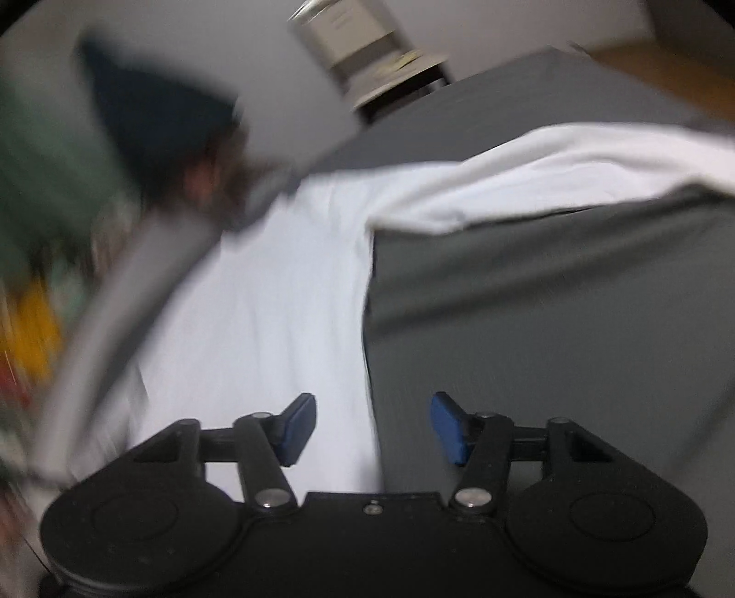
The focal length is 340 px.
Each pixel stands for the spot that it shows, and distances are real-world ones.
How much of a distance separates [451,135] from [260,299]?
1.213 feet

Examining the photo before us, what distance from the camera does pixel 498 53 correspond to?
4.101 ft

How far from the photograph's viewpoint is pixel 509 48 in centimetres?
122.8

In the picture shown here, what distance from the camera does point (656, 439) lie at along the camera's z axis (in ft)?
0.419

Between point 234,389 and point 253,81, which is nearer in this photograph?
point 234,389

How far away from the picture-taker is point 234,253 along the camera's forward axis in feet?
2.066

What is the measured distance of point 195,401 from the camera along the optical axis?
1.329ft

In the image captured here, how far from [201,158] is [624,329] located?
5.187 feet

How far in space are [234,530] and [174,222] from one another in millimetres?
1693

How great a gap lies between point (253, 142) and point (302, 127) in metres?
0.265

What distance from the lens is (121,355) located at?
2.503ft

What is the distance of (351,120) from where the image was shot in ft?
4.917

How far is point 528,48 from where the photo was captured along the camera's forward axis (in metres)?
1.216

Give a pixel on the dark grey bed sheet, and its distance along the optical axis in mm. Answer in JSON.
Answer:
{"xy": [551, 299], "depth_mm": 214}

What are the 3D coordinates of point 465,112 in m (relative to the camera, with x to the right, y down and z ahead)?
(0.152, -0.346, 0.473)

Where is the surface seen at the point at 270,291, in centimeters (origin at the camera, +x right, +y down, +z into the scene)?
(-14.0, -4.2, 45.2)

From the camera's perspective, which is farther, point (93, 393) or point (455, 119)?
point (93, 393)

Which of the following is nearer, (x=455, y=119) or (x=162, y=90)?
(x=455, y=119)
